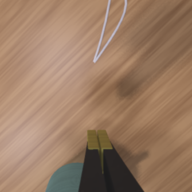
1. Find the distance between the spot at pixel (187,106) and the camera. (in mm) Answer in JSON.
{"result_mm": 253}
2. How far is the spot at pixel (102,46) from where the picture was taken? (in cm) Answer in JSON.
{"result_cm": 23.7}
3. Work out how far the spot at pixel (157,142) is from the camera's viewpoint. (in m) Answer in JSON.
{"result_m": 0.257}
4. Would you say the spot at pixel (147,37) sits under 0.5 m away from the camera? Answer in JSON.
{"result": true}
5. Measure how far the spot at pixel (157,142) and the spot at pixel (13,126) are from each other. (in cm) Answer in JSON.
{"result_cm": 20.1}
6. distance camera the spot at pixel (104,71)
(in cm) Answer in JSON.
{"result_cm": 24.1}
